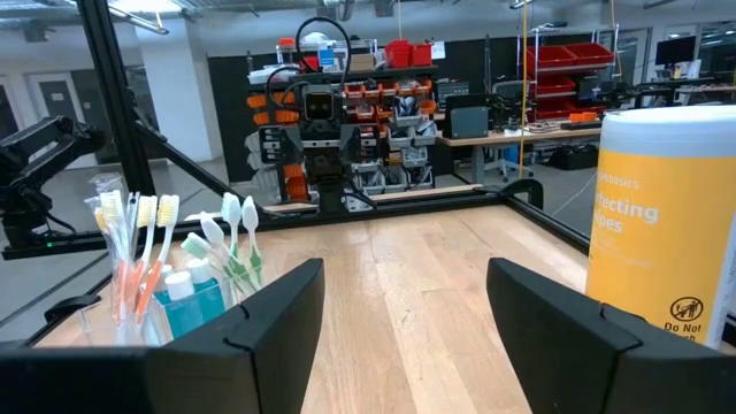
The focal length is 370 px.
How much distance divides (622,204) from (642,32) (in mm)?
6054

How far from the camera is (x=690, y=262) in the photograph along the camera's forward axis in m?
0.287

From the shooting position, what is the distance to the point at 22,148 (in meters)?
0.680

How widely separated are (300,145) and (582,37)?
18.680 feet

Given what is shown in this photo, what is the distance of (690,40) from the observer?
4.368 metres

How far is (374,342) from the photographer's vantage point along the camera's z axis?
15.05 inches

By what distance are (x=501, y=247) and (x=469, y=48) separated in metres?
4.932

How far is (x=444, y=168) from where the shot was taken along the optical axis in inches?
180.73

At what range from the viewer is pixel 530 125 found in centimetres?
256.9

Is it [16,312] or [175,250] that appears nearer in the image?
[175,250]

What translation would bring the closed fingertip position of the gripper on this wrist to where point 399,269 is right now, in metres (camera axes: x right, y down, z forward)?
(0.033, 0.069, 0.426)

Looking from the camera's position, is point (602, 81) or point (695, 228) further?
point (602, 81)

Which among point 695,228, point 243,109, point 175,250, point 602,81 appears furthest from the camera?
point 602,81

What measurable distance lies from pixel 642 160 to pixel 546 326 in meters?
0.287

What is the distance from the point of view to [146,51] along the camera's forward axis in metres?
4.584

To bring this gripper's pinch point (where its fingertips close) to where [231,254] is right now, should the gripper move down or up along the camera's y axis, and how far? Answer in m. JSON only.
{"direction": "down", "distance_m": 0.027}

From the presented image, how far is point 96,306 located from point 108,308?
0.074 ft

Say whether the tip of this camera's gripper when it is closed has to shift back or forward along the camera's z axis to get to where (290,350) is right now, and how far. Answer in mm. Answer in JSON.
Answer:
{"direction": "back", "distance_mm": 35}

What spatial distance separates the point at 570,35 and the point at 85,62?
604.7 cm

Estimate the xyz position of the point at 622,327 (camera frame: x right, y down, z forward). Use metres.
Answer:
(0.043, 0.020, 0.062)

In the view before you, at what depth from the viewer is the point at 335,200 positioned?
75.8cm

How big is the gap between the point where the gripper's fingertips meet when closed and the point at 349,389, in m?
0.257

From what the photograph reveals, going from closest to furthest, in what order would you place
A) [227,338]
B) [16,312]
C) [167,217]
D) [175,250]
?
1. [227,338]
2. [167,217]
3. [175,250]
4. [16,312]

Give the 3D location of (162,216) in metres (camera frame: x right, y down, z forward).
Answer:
(-0.200, 0.008, 0.355)

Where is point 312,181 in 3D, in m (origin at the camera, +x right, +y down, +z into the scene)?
(-0.115, -0.056, 0.743)

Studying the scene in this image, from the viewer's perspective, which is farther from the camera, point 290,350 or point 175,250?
point 175,250

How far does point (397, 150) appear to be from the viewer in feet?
7.922
